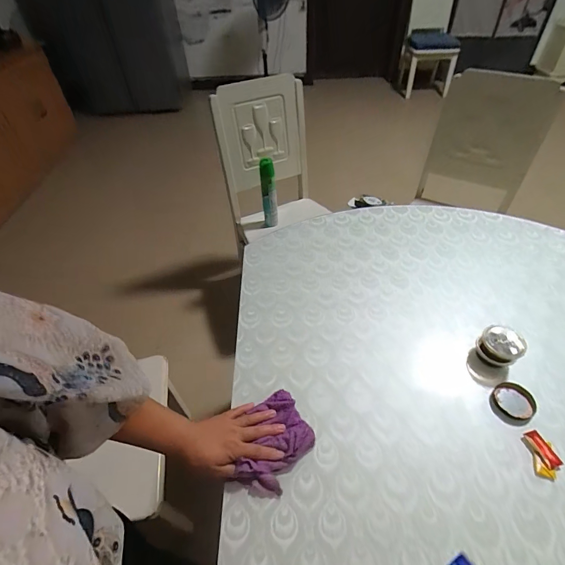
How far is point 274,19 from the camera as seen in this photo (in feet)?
7.670

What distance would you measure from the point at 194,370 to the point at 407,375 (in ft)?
3.076

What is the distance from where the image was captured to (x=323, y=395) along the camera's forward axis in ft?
2.023

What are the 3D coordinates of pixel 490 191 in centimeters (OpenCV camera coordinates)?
(87.8, -38.4, 144.4)

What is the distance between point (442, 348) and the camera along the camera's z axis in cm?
67.7

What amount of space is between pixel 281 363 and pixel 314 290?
0.208m

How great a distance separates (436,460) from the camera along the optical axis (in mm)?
542

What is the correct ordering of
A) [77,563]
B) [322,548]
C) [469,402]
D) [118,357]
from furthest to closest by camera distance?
[469,402] → [322,548] → [118,357] → [77,563]

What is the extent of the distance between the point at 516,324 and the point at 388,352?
0.281m

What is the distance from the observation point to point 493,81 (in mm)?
1143

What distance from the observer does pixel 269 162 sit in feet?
4.334

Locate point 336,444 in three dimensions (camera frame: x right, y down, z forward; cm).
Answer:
(8.8, 26.6, 56.0)

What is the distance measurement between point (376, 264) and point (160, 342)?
958 millimetres

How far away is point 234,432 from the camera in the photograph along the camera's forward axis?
1.770 ft

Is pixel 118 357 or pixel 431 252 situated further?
pixel 431 252

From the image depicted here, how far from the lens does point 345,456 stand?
1.791 ft

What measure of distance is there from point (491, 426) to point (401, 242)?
0.486 metres

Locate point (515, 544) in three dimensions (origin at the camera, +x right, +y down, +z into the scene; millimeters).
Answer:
(316, 356, 464)

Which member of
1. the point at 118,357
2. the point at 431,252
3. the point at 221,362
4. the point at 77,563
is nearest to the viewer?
the point at 77,563

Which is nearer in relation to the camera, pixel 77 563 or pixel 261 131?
pixel 77 563

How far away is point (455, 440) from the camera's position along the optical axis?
1.834 ft

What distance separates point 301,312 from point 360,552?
1.383 ft

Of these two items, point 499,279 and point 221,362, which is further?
point 221,362
